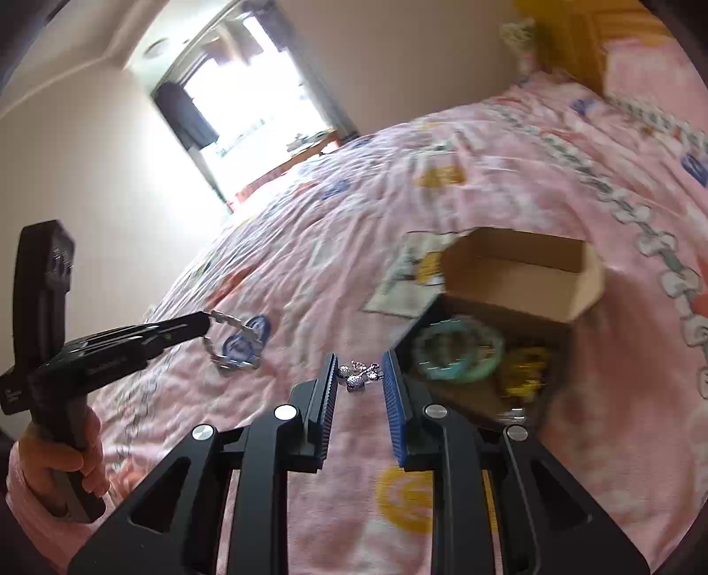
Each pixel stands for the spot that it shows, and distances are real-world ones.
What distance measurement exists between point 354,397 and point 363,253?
0.252 meters

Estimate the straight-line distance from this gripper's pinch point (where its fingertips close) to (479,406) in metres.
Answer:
0.144

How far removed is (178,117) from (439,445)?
9.712 ft

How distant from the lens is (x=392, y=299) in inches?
13.74

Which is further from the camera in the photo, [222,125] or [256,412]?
[222,125]

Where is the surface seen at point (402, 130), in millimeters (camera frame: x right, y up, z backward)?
(202, 703, -1027)

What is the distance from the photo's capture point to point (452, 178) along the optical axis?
0.533 m

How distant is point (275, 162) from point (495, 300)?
8.142 feet

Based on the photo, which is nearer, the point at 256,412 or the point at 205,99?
the point at 256,412

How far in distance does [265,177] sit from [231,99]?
1.255 m

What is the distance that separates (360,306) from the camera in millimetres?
363

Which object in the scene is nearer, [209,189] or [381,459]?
[381,459]

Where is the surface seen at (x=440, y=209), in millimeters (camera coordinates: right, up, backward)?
(152, 148, -458)

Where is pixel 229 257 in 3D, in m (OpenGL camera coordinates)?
(-0.413, 0.114, -0.817)

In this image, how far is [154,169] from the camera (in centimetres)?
156.8

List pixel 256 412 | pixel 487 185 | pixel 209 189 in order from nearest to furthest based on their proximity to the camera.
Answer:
pixel 256 412 < pixel 487 185 < pixel 209 189

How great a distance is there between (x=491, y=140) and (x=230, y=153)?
10.246 ft

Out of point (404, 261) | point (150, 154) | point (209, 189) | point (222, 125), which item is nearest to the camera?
point (404, 261)

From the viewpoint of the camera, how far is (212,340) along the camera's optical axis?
497 mm

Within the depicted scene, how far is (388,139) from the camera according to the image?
40.18 inches

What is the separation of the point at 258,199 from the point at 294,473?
1.300 m

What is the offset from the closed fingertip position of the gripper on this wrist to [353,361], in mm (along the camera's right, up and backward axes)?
(-5, -43, -176)

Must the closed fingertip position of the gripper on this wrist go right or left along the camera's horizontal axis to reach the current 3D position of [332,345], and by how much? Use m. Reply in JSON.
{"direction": "left", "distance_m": 0.031}

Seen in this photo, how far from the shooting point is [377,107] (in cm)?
159.6

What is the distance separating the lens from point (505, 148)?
50.5 centimetres

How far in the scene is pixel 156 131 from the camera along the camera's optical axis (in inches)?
60.54

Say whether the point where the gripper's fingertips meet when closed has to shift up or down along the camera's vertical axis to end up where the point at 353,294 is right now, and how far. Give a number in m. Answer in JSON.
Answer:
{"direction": "up", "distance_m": 0.033}
